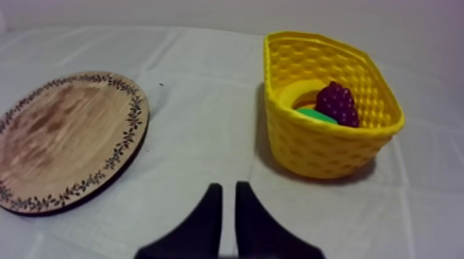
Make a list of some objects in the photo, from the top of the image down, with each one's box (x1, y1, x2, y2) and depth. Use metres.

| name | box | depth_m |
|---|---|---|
| yellow plastic basket | [264, 32, 405, 179] | 0.280 |
| round wooden board | [0, 72, 149, 214] | 0.332 |
| purple toy grapes | [315, 81, 360, 127] | 0.368 |
| green toy fruit | [296, 108, 338, 124] | 0.383 |

